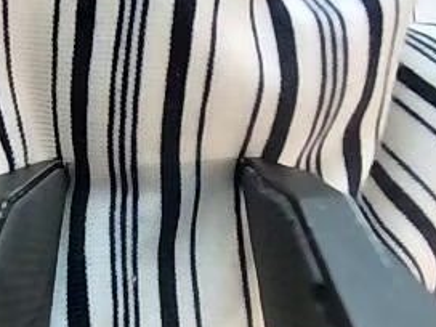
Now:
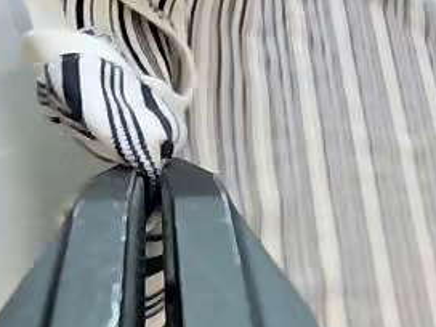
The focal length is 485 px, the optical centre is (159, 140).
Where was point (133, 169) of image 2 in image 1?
on the gripper
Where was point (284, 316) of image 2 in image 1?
on the gripper
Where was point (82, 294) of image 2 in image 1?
on the gripper
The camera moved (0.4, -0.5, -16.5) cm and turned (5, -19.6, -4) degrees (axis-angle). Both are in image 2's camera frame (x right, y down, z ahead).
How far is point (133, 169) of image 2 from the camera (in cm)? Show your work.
Match in image 1: it moves with the camera, so can't triangulate
Estimated depth ≈ 9.2 cm
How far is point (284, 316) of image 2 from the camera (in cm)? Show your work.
Match in image 1: it moves with the camera, so can't triangulate
Estimated depth ≈ 6.2 cm
